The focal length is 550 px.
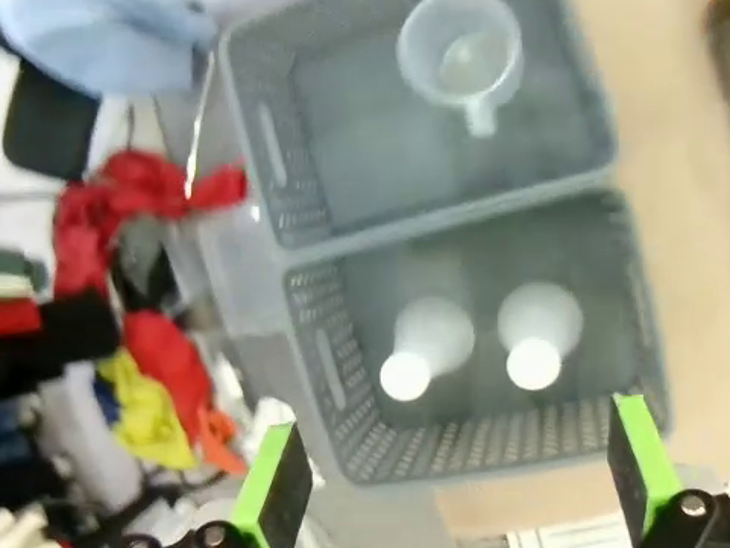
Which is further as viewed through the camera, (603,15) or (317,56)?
(317,56)

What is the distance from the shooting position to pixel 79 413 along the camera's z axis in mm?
2070

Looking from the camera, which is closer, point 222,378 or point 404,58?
point 404,58

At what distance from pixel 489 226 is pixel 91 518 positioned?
7.829 ft

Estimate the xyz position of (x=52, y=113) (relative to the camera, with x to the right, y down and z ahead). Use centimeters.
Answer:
(-90.1, -45.3, 135.9)

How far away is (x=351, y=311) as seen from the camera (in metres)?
0.59

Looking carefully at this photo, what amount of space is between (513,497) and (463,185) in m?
0.35

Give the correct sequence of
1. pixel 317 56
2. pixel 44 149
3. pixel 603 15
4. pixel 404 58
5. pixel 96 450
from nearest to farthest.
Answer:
pixel 404 58 → pixel 603 15 → pixel 317 56 → pixel 44 149 → pixel 96 450

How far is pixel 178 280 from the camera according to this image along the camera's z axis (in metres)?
1.62

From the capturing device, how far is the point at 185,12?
135.7 cm

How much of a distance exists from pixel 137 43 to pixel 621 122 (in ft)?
4.12

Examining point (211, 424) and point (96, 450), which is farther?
point (96, 450)

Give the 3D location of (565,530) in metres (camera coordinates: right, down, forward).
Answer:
(0.282, 0.371, 0.697)

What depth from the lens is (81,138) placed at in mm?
1363

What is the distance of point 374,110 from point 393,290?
0.19m

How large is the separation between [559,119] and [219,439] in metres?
1.38

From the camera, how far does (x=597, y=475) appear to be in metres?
0.54

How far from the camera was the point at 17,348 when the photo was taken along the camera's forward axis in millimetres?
1100

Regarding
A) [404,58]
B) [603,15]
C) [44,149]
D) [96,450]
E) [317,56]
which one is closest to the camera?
[404,58]

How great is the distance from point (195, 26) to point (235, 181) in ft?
1.54

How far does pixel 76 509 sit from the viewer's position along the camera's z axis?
6.725 ft

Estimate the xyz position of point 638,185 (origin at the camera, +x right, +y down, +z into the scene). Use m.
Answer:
(0.264, -0.086, 0.485)

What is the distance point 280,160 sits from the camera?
52.1 cm
